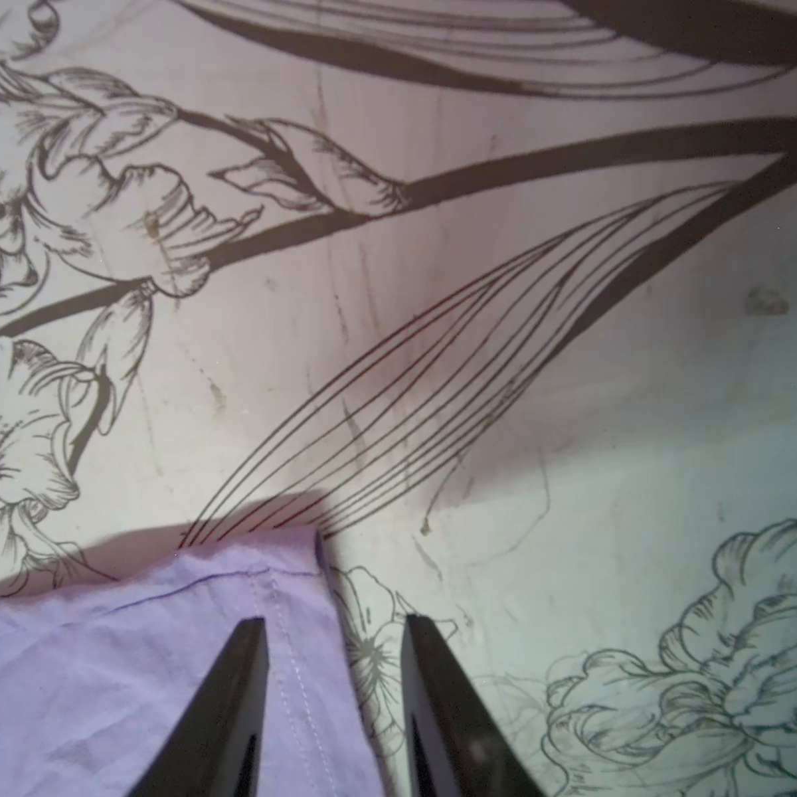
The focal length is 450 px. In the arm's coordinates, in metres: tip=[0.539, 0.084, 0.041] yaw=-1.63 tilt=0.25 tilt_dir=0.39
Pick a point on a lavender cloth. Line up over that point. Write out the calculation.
Lavender cloth: at (36, 699)
Going straight down, the gripper lands at: (347, 568)
Offset right in the picture ≈ -0.100 m
Offset up in the picture ≈ -0.053 m
Picture right, in the arm's axes = (cos(yaw), sin(yaw)) = (cos(-1.63), sin(-1.63)) = (-0.059, -0.998)
Picture up, in the arm's axes = (-sin(yaw), cos(yaw)) = (0.998, -0.059)
Move = offset right × picture right + offset up × picture up = -0.100 × (-0.059, -0.998) + (-0.053) × (0.998, -0.059) = (-0.047, 0.103) m
New position = tip + move = (0.539, 0.084) + (-0.047, 0.103) = (0.492, 0.187) m
Distance to move = √((-0.047)² + 0.103²) = 0.113 m
Already lined up (within 0.02 m)? 0.113 ≥ 0.02, so no
